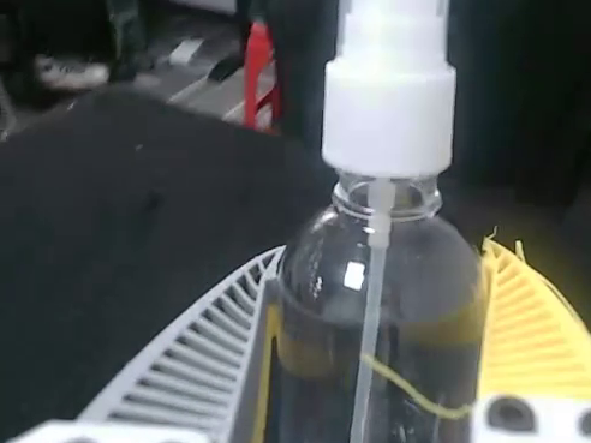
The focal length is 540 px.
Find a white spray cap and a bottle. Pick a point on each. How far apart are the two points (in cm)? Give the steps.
White spray cap: at (389, 81), depth: about 9.2 cm
Bottle: at (382, 282), depth: about 9.9 cm
Difference in the image plane: about 3.6 cm
Depth difference = 9.9 - 9.2 = 0.7 cm
Straight-line distance = sqrt(difference in the image plane^2 + depth difference^2) = sqrt(3.6^2 + 0.7^2) = 3.7 cm
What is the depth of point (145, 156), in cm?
43.9
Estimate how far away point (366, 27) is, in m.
0.092
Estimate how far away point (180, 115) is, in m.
0.489
